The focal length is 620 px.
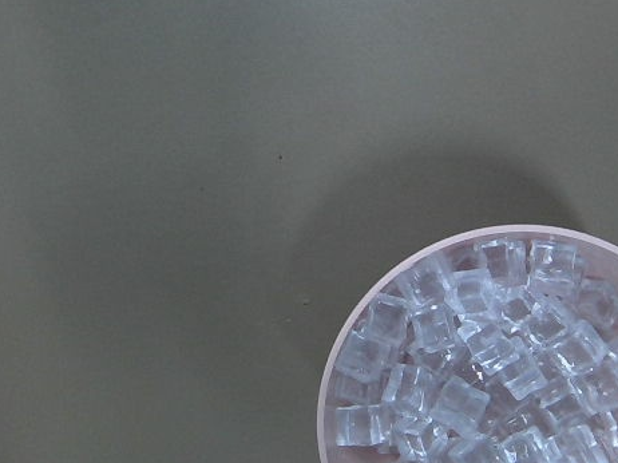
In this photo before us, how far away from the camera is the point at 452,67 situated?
385 mm

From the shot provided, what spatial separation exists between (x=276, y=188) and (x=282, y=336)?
0.097 meters

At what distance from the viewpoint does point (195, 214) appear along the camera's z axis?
0.403 meters

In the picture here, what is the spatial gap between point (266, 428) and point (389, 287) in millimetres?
160

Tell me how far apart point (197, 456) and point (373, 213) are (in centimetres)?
20.0

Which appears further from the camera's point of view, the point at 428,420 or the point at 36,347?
the point at 36,347

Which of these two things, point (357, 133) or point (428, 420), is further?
point (357, 133)

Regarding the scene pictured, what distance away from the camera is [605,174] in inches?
15.12

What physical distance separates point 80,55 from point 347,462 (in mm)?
298

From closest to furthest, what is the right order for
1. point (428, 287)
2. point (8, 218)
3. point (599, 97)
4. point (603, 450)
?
point (428, 287), point (603, 450), point (599, 97), point (8, 218)

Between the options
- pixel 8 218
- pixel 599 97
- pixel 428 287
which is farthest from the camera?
pixel 8 218

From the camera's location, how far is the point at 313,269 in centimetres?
40.1

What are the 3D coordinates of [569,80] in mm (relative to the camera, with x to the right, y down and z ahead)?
(162, -94, 380)

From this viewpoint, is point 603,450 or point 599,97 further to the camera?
point 599,97

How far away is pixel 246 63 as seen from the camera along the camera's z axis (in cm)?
39.3

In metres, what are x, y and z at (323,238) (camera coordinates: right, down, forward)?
(0.009, 0.005, 0.399)

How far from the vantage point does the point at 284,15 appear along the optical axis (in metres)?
0.389

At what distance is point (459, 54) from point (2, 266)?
329mm

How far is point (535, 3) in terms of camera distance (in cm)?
37.8

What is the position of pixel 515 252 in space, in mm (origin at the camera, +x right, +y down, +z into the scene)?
(108, 11, 323)

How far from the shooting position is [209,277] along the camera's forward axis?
0.406 meters

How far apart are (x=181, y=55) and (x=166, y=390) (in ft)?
0.719

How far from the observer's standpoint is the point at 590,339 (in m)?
0.338
